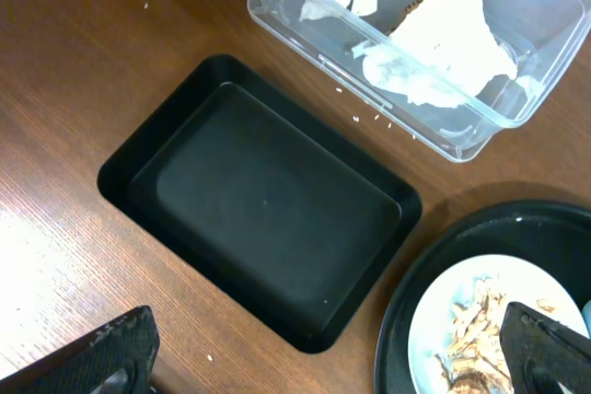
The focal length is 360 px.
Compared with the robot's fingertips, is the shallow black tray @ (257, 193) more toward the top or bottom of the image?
Top.
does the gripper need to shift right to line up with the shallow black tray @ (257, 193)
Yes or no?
No.
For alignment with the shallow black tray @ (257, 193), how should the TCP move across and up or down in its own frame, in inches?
left 3.1 and down 3.5
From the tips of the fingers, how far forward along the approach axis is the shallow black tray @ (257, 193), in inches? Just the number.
10.6
